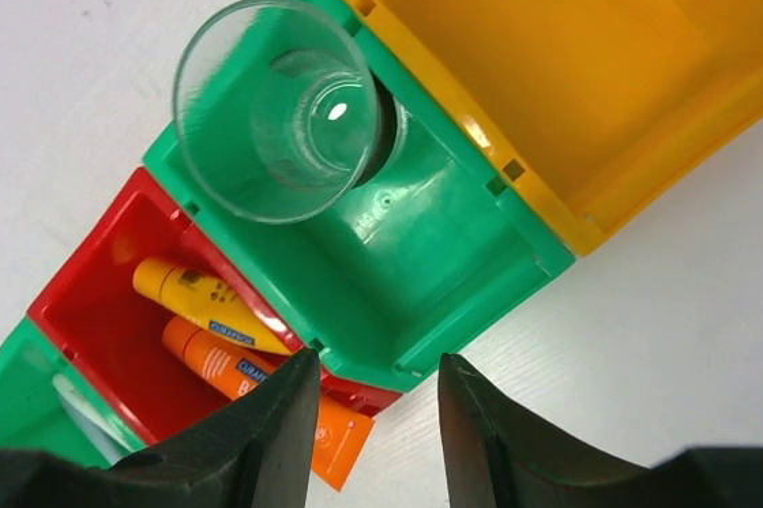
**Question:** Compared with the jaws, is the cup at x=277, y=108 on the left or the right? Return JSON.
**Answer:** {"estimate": "left"}

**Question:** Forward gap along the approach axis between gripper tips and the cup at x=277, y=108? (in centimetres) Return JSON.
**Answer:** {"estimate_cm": 16.3}

